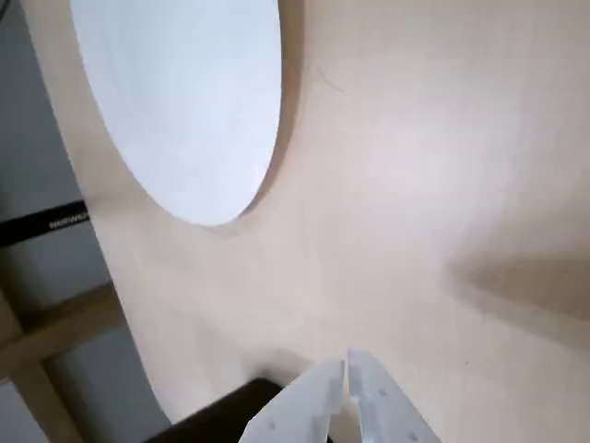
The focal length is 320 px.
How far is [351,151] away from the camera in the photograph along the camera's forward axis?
0.117m

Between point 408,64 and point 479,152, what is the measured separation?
33 millimetres

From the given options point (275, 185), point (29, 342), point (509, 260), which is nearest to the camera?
point (509, 260)

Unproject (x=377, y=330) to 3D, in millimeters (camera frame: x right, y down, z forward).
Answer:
(47, 39, 140)

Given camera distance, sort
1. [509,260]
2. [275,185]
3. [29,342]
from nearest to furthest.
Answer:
[509,260]
[275,185]
[29,342]

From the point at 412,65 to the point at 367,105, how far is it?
1.7 centimetres

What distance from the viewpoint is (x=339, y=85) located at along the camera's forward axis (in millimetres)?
110

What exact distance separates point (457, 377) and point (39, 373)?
809 millimetres

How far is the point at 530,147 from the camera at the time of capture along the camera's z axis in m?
0.084

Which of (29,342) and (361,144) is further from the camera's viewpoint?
(29,342)

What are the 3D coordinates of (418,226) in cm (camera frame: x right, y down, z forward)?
(5.2, -0.5, 11.1)

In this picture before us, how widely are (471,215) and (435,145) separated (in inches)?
0.96

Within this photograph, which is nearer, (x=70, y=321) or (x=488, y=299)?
(x=488, y=299)

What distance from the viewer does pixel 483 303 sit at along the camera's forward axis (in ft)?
0.351

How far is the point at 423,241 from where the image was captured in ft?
0.367

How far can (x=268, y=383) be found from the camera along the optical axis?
0.682 ft

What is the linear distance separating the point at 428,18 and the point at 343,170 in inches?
1.98

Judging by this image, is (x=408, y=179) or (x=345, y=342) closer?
(x=408, y=179)

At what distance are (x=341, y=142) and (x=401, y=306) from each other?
68 millimetres

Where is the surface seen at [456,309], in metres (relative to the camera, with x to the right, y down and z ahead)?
(0.066, 0.024, 0.114)

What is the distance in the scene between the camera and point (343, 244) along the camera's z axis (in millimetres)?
134

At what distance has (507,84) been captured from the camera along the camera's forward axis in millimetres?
82

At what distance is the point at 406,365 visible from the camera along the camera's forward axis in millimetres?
137
